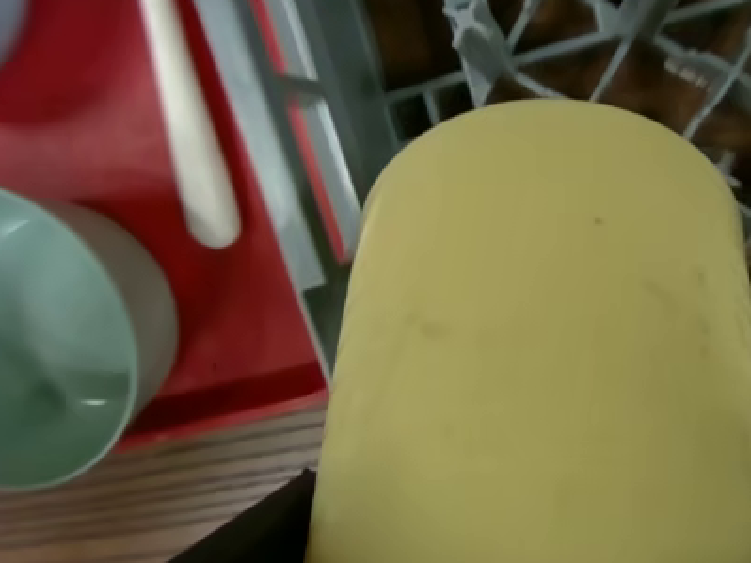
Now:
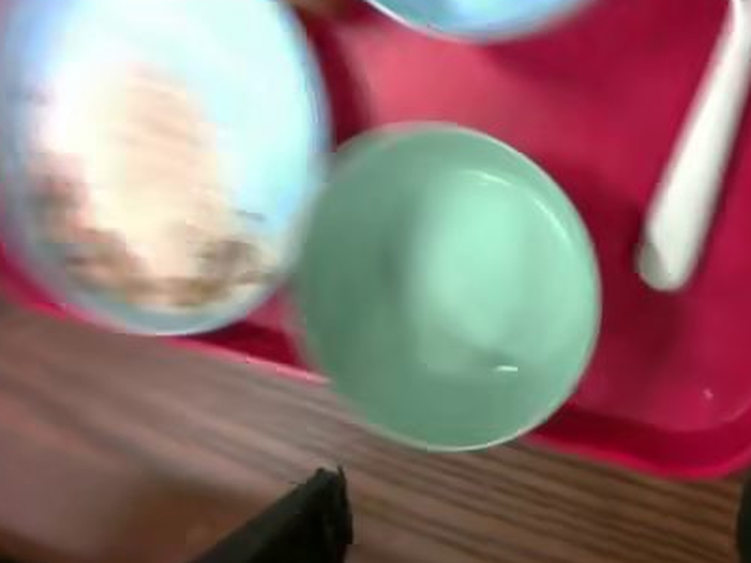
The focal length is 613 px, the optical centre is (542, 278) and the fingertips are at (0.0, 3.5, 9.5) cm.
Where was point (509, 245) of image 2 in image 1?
[76, 269]
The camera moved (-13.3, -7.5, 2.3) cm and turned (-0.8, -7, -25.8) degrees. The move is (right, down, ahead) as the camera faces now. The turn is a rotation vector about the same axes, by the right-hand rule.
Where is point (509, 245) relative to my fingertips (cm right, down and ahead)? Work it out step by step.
In image 1: (76, 269)
Lens distortion: small
With the camera's turn undone = (76, 269) rotated by (0.8, 7, 25.8) degrees = (229, 90)
Shift in x = 229 - 509 = -280 px
Pixels from centre = 229 - 542 = -313 px
Depth = (focal length * move right - pixels from centre * move ahead) / shift = (613 * (-13.3) - (-313) * 2.3) / (-280) = (-8152.9 - (-719.9)) / (-280) = -7433 / (-280) = 26.5 cm
Right of the camera = (x - centre x) * depth / focal length = (509 - 542) * 26.5 / 613 = -1.4 cm
Down from the camera = (y - centre y) * depth / focal length = (245 - 278) * 26.5 / 613 = -1.4 cm
Offset = (right, down, depth) - fingertips = (-1.4, -1.4, 26.5) - (0.0, 3.5, 9.5) = (-1.4, -4.9, 17.0) cm
If I closed now, would that point be between the fingertips? no
